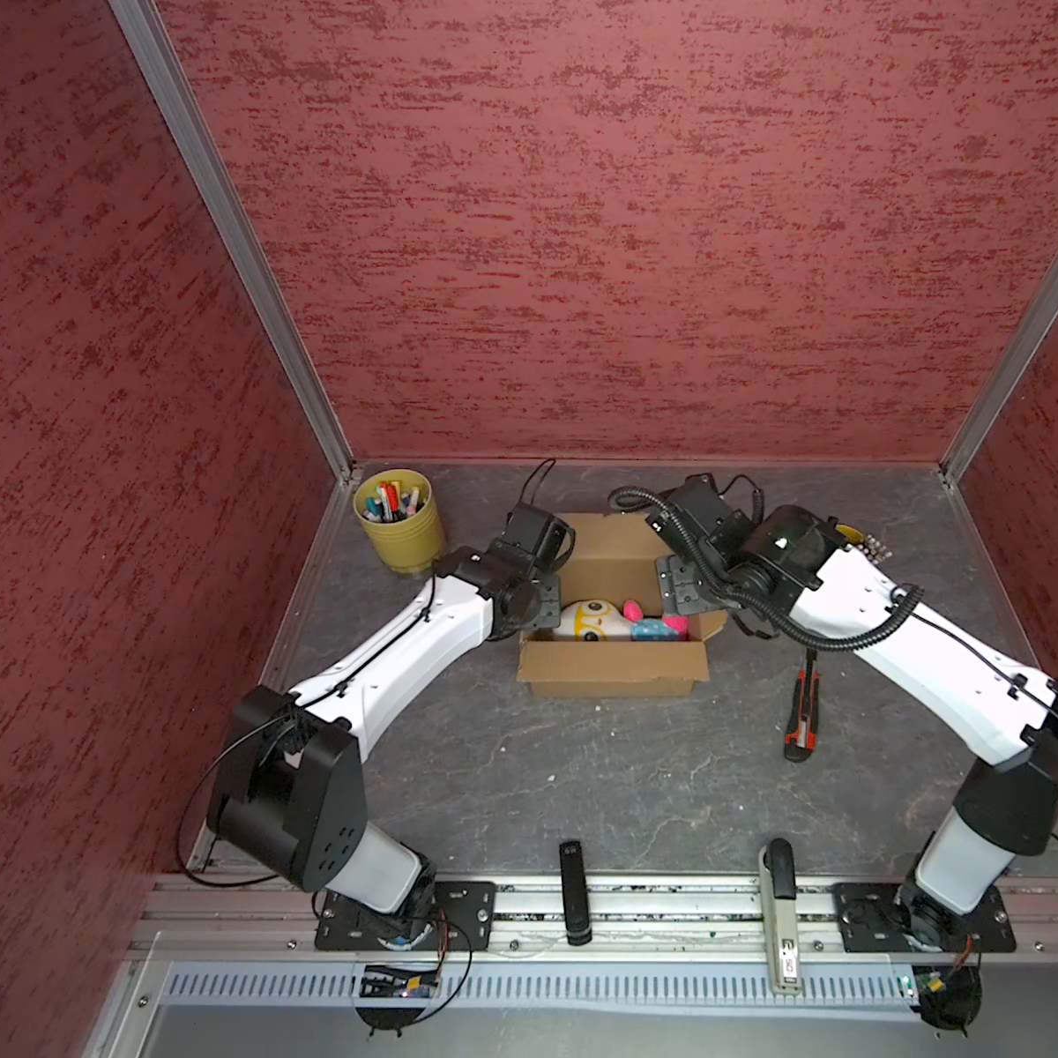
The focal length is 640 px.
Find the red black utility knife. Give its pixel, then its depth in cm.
(803, 733), 89.3 cm
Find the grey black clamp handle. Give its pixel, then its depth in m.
(778, 875), 0.743 m
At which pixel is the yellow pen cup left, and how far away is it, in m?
(398, 507), 1.007 m
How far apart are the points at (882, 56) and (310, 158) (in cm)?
72.1
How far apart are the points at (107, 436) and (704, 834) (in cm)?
84.3
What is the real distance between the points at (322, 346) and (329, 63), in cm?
42.6
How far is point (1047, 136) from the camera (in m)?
0.820
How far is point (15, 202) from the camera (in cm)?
58.9
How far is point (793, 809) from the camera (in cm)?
84.0
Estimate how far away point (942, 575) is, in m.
1.080
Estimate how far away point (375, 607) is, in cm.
103.6
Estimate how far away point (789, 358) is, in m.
1.071
